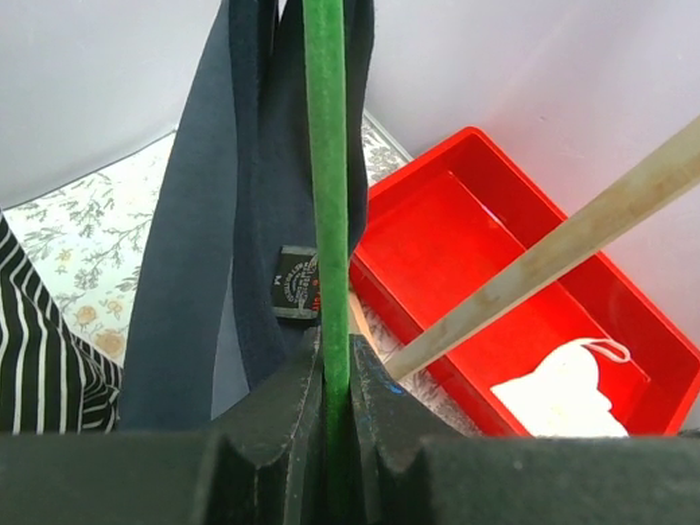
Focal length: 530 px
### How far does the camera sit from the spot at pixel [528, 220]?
Roughly 0.726 m.

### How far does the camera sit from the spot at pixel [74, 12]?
Roughly 0.453 m.

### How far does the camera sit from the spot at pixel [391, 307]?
Roughly 0.578 m.

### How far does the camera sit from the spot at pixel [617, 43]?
Roughly 0.567 m.

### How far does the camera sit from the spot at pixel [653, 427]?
Roughly 0.612 m.

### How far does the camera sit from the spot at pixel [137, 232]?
Roughly 0.574 m.

